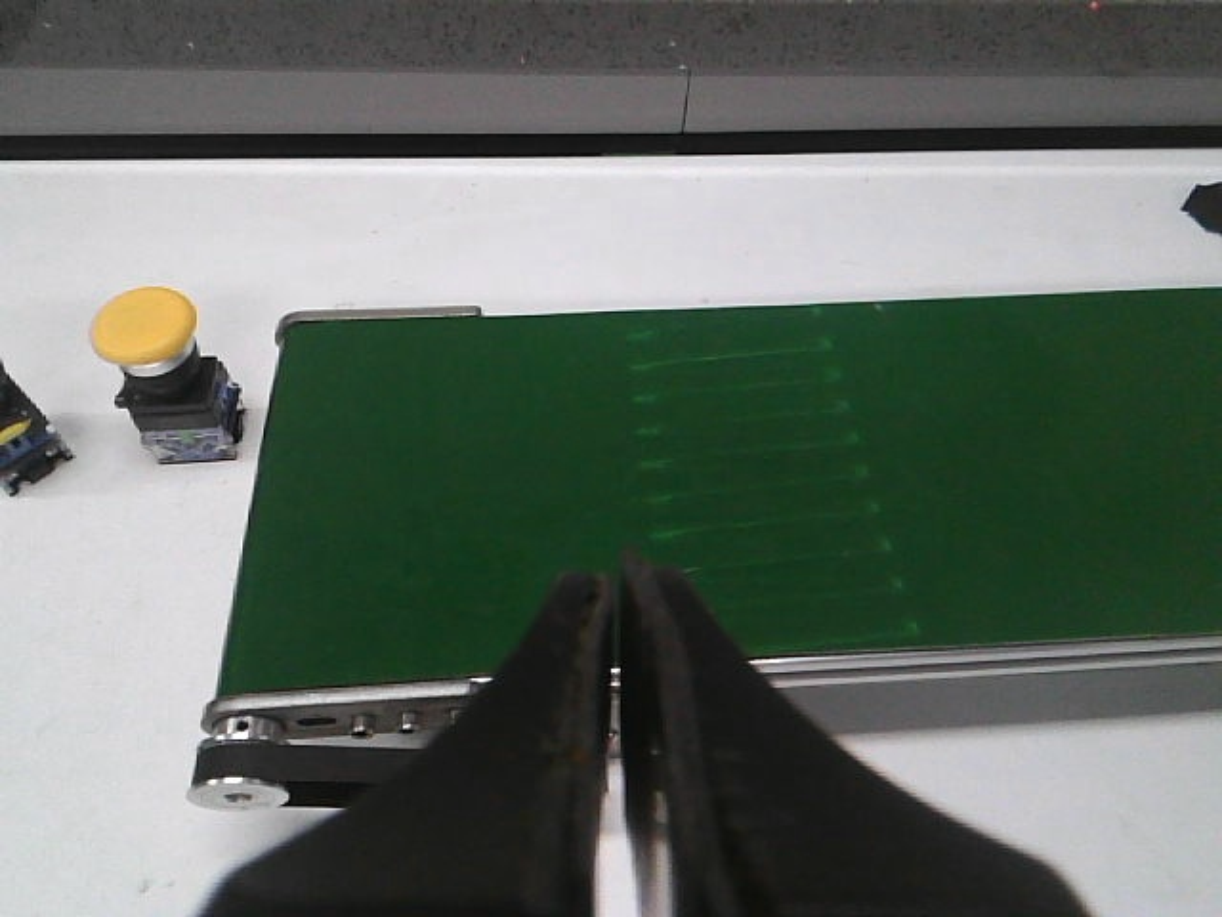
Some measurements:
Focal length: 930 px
The real-world width of the yellow button at (x=146, y=325) is close to 3.7 cm.
Looking through the camera, the yellow button at (x=146, y=325) is about 35.9 cm away.
